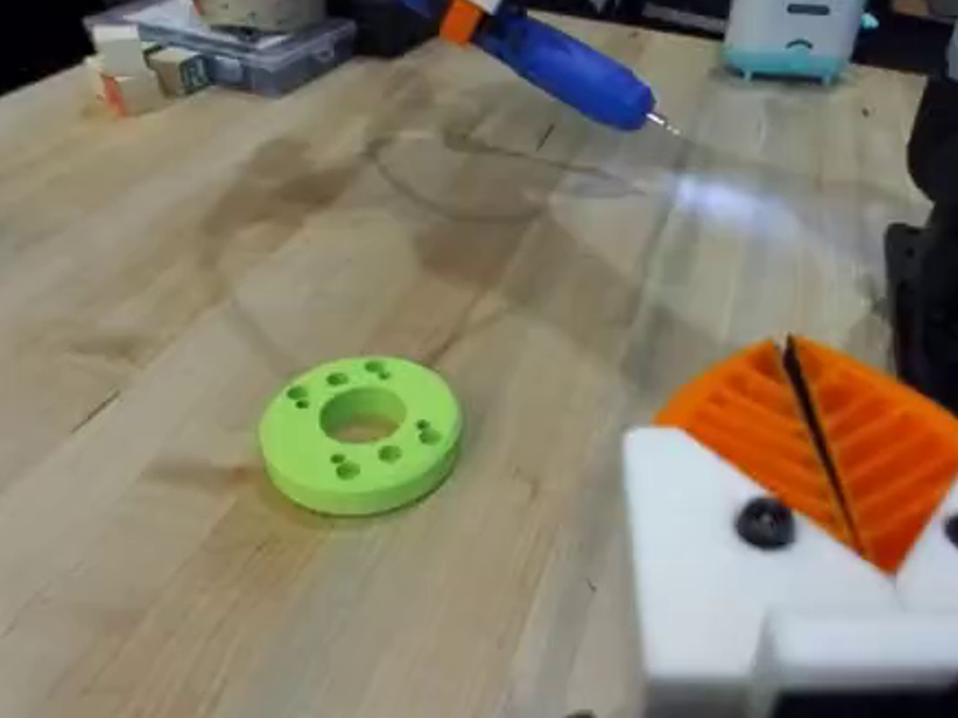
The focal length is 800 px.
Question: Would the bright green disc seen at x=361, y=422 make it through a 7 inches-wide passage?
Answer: yes

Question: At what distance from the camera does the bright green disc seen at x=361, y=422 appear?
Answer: Close to 38.0 centimetres.

